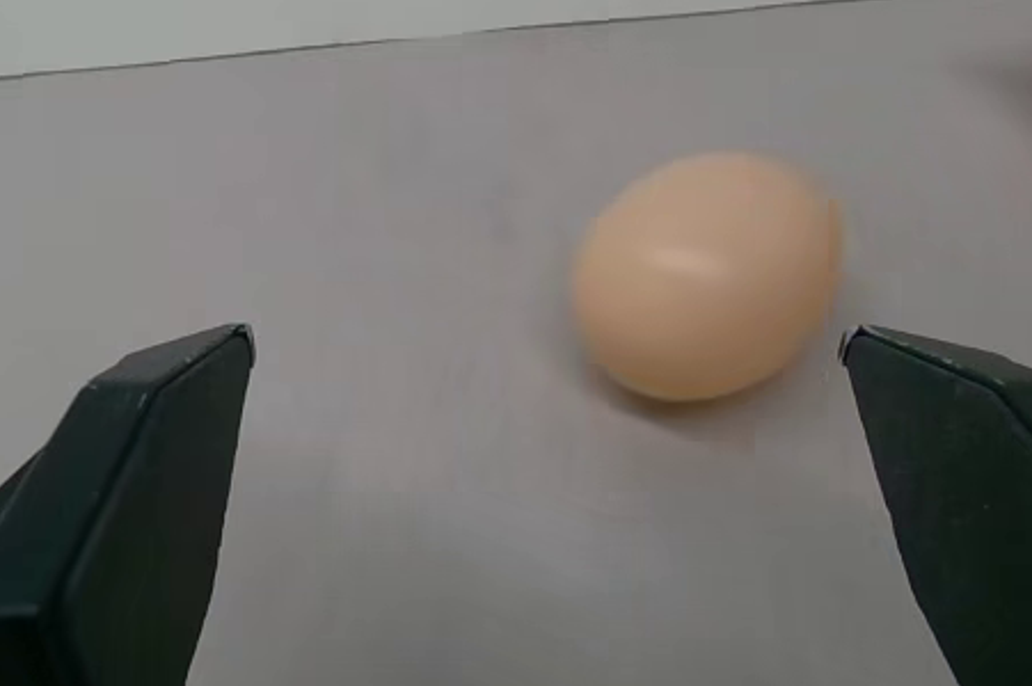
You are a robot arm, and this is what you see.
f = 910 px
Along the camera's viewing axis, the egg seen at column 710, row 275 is 0.14 m out.
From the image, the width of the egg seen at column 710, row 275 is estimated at 0.04 m.
